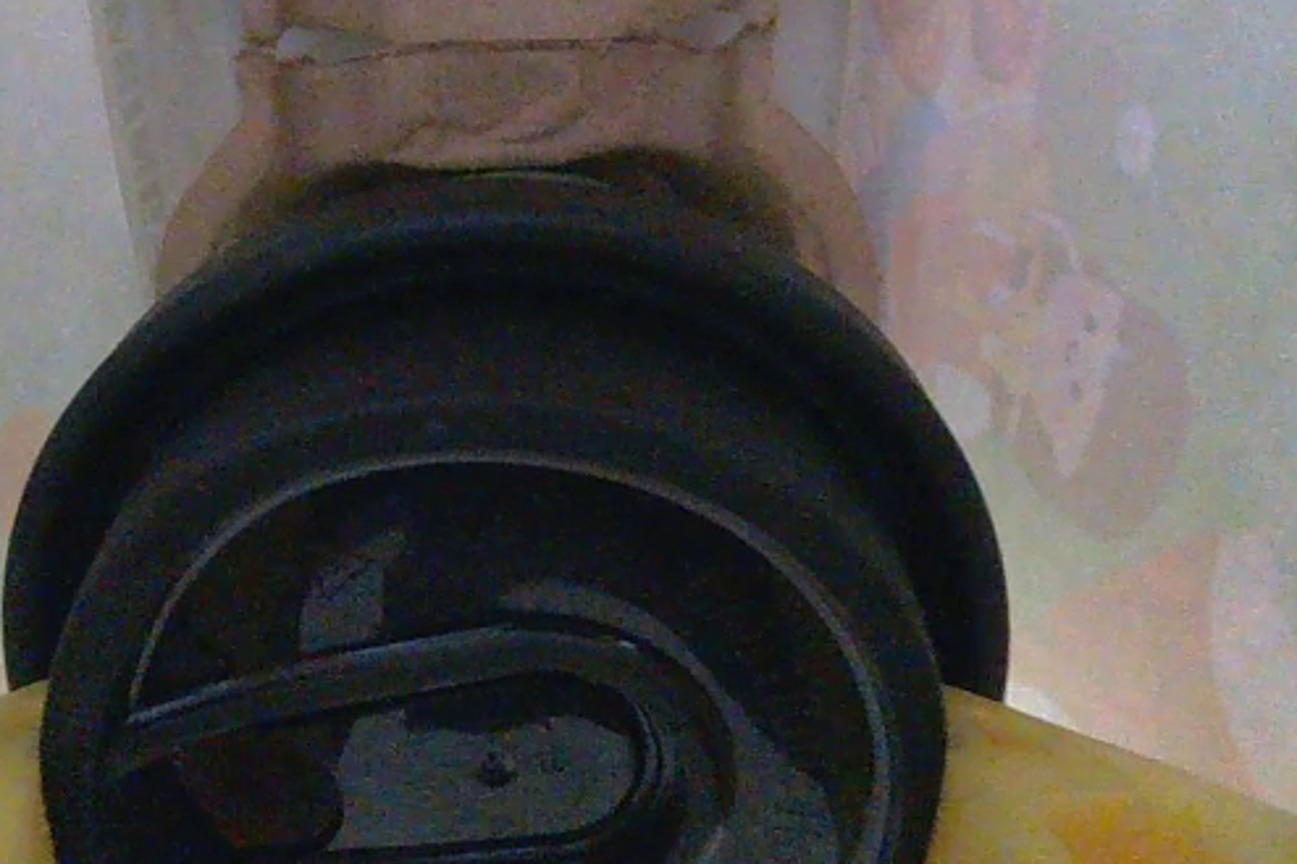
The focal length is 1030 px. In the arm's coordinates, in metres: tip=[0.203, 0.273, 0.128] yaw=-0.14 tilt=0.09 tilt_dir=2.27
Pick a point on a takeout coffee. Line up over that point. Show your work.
Takeout coffee: pixel (502, 523)
Spot straight below the gripper: (526, 742)
Gap right in the image ~ -0.002 m
Gap up in the image ~ 0.026 m
Image right, in the arm's axes = (cos(yaw), sin(yaw)) = (cos(-0.14), sin(-0.14)) = (0.990, -0.140)
Image up, in the arm's axes = (-sin(yaw), cos(yaw)) = (0.140, 0.990)
Move = gap right * image right + gap up * image up = -0.002 * (0.990, -0.140) + 0.026 * (0.140, 0.990) = (0.002, 0.026) m
Goal = tip + move = (0.203, 0.273) + (0.002, 0.026) = (0.205, 0.299) m
Distance to move = sqrt(0.002**2 + 0.026**2) = 0.026 m
Lined up already (within 0.02 m)? 0.026 >= 0.02, so no
